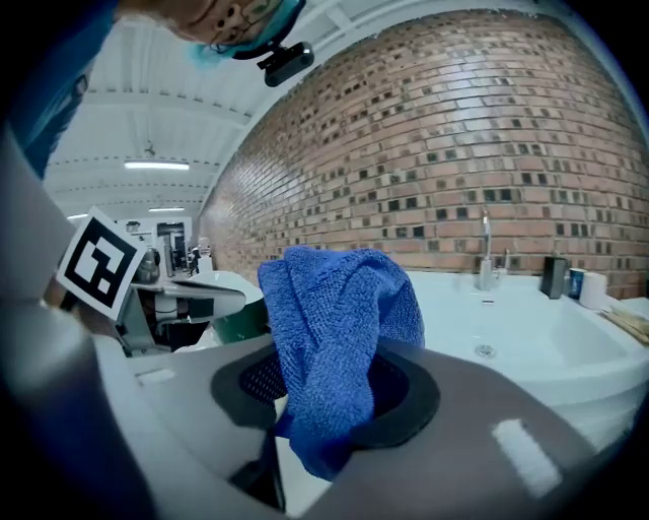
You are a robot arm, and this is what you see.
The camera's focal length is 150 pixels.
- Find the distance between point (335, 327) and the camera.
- Roughly 67 mm
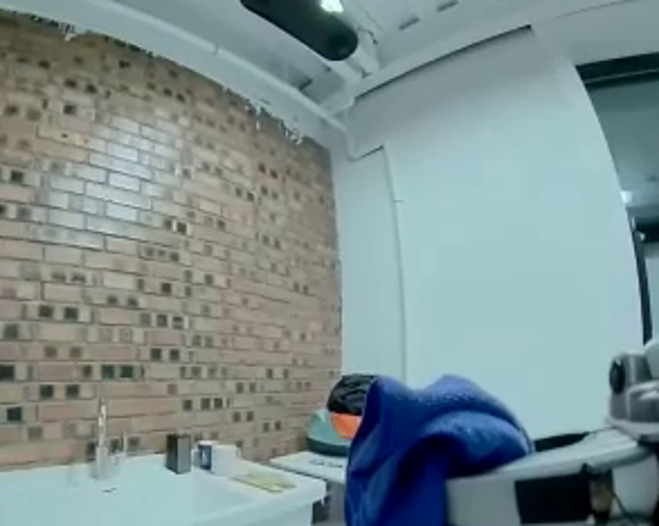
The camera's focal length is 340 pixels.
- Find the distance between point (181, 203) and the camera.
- Roughly 1263 mm
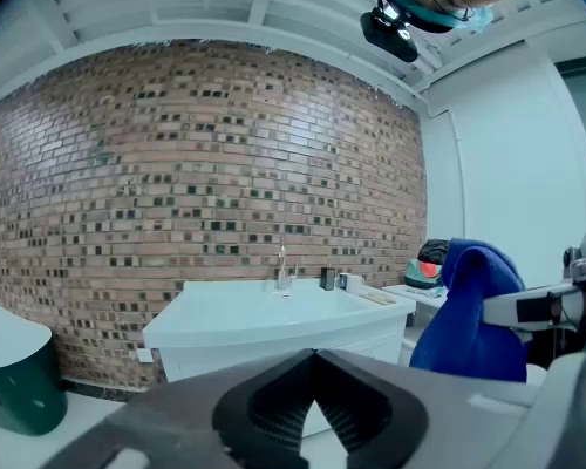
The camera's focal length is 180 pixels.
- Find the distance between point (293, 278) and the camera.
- Roughly 960 mm
